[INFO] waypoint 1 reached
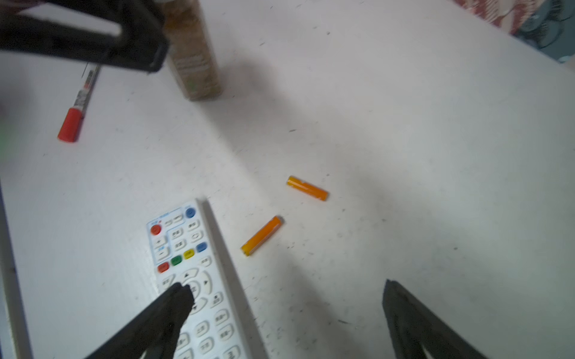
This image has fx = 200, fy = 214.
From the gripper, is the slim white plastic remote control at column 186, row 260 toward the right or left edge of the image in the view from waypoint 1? left
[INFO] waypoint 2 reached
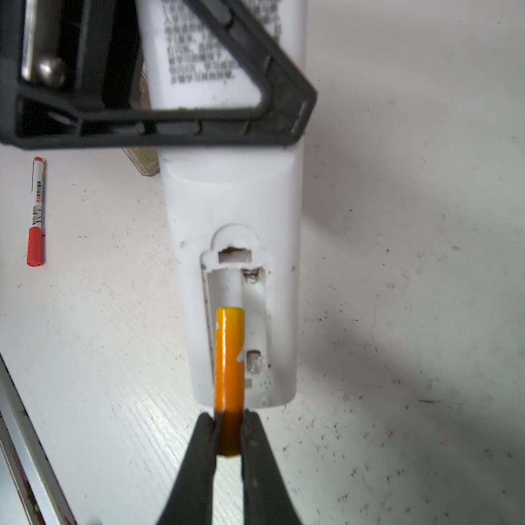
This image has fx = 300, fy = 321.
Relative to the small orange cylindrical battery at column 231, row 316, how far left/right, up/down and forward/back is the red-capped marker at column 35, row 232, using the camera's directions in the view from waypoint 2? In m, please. left 0.198, up 0.042, forward 0.203
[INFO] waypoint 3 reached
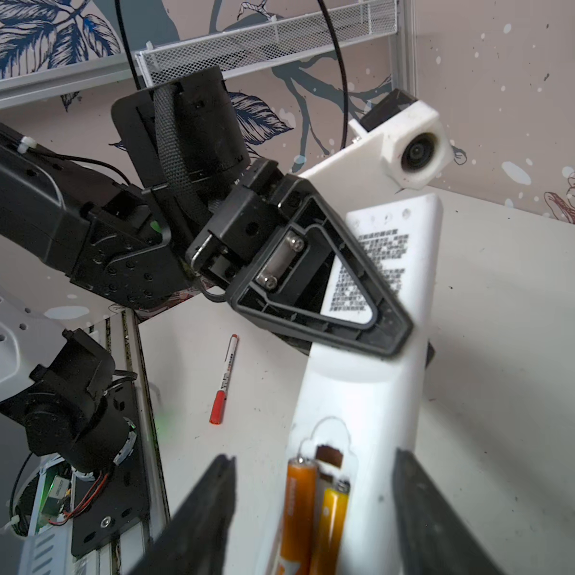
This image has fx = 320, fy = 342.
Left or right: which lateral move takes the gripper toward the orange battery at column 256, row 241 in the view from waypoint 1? left
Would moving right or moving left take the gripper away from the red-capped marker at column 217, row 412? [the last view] right
